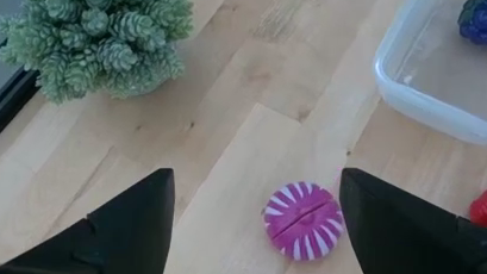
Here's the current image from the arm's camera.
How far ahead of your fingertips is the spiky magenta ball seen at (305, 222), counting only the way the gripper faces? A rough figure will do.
13 cm
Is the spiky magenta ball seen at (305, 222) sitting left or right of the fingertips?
right
